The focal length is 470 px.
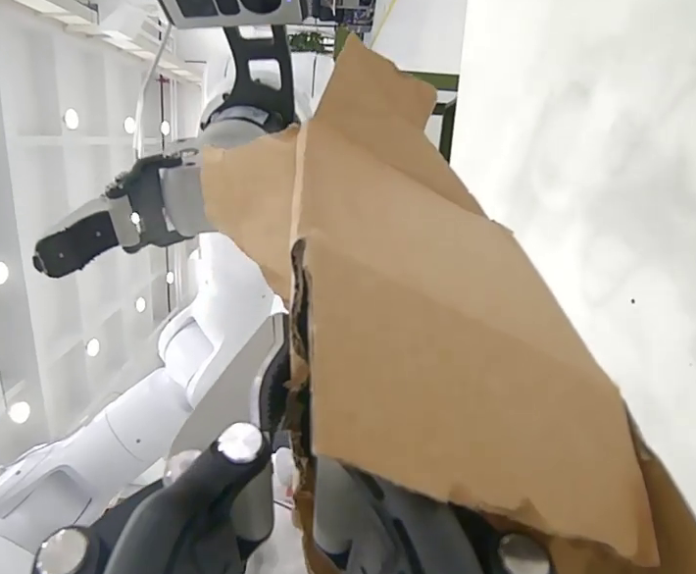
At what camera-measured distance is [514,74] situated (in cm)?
44.3

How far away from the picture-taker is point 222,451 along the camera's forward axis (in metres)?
0.081

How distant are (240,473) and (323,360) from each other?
1.01 inches

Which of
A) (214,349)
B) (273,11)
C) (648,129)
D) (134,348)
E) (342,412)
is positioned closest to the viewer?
(342,412)

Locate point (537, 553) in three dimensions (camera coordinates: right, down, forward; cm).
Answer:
(2.9, 4.0, 6.9)

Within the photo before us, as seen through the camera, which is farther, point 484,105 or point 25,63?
point 25,63

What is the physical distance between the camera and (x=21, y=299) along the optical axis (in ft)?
14.082

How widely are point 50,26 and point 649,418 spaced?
5.866m

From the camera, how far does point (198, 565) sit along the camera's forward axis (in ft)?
0.223

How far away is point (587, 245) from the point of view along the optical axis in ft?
1.087

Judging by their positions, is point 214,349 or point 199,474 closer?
point 199,474

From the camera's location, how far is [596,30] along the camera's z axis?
0.320m

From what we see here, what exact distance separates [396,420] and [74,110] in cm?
610.9

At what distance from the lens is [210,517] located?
0.234ft

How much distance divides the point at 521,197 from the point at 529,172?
0.085 feet

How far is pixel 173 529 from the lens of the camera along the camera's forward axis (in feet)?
0.214

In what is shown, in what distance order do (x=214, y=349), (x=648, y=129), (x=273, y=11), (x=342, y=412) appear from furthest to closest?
(x=214, y=349) → (x=648, y=129) → (x=273, y=11) → (x=342, y=412)

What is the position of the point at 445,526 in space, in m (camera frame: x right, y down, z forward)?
(0.015, 0.036, 0.069)

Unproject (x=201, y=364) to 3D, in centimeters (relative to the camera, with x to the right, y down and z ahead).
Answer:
(-15.9, 8.3, 49.5)

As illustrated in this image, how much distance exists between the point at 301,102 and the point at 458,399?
0.271m

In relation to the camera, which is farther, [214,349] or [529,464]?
[214,349]

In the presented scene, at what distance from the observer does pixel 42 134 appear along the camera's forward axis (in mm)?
4580

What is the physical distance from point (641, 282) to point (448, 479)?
0.261 metres
